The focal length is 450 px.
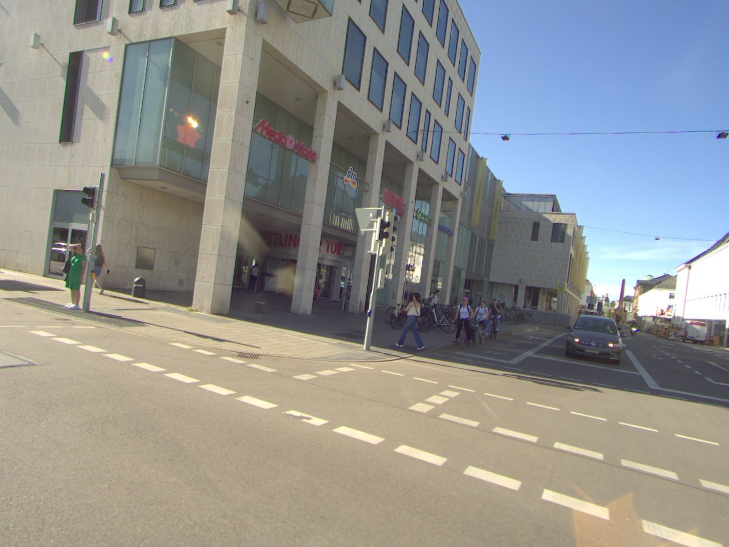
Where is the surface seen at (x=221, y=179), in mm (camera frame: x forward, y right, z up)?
(14552, -4697, 2953)

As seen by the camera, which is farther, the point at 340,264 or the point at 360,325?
the point at 340,264

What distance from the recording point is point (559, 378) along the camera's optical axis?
38.2ft

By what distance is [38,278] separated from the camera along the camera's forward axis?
17764mm

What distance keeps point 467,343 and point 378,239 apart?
599 centimetres

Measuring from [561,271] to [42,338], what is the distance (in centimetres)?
6238

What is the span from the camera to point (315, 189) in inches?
749

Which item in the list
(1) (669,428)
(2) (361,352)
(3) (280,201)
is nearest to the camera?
(1) (669,428)

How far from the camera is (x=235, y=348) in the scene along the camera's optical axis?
945 cm

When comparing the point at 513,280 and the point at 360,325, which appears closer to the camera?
the point at 360,325

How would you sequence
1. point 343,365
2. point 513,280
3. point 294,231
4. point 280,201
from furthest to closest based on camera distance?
point 513,280 → point 294,231 → point 280,201 → point 343,365

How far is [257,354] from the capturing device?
920 cm

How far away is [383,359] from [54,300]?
9952mm

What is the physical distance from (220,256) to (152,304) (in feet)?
9.97

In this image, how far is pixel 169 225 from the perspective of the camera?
19620mm

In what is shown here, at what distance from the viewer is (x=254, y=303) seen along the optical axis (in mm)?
21284

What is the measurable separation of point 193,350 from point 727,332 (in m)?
68.2

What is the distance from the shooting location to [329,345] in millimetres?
11860

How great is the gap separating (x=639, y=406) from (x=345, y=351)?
6.24 meters

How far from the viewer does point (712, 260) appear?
232 feet

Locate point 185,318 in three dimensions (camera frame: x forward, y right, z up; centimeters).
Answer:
(1289, -525, -127)

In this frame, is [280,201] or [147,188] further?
[280,201]

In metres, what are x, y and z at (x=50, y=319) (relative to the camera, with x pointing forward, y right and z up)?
(9.76, -7.10, -1.00)
